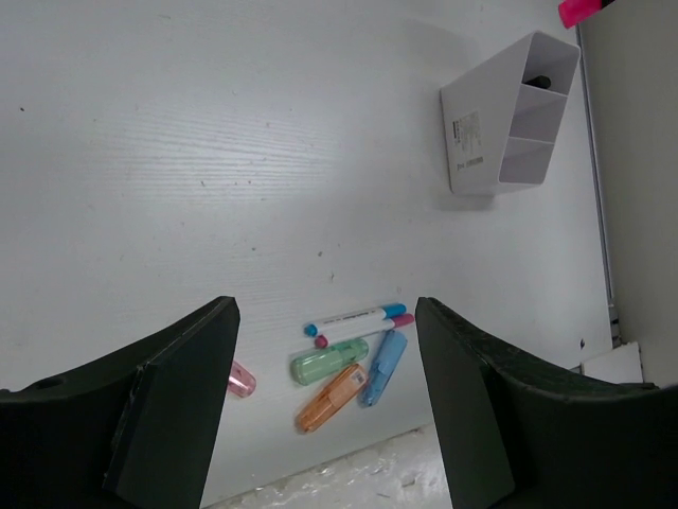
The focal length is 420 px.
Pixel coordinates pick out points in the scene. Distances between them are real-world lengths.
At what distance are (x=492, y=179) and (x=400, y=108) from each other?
13.6 centimetres

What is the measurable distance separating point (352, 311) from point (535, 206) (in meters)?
0.363

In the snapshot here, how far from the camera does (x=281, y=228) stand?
400 millimetres

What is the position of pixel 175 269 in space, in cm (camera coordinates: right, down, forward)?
(-14.0, 0.8, 34.6)

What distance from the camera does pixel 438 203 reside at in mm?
514

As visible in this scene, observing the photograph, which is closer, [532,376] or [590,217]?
[532,376]

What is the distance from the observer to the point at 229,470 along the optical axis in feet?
1.172

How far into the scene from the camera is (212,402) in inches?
4.69

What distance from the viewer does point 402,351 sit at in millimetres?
452

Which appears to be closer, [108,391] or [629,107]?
[108,391]

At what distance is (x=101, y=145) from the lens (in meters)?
0.323

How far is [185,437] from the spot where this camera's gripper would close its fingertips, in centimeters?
6.5

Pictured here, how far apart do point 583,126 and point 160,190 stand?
0.704m

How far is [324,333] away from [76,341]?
0.208m

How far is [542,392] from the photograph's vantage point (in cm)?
6.1

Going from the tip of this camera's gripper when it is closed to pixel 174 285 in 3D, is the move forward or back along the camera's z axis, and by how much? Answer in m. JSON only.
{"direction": "forward", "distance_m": 0.196}

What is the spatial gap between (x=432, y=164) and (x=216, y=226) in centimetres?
28.2

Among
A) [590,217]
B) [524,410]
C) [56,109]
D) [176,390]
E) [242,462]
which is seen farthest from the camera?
[590,217]

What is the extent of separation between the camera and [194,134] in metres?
0.362

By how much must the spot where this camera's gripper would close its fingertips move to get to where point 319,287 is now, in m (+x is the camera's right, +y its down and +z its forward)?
(-0.017, 0.011, 0.268)

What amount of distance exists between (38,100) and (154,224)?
0.390 ft

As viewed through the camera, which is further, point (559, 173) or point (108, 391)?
point (559, 173)

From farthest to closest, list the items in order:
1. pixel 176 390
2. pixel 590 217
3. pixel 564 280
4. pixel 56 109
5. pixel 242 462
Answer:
1. pixel 590 217
2. pixel 564 280
3. pixel 242 462
4. pixel 56 109
5. pixel 176 390

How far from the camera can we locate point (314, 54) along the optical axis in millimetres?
434

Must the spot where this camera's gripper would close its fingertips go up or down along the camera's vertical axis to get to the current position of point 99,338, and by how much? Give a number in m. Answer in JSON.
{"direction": "down", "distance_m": 0.044}

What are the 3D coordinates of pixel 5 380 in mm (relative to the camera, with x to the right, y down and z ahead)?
(-232, 82, 283)

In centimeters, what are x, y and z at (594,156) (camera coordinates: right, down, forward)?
(45.3, -18.6, 73.6)
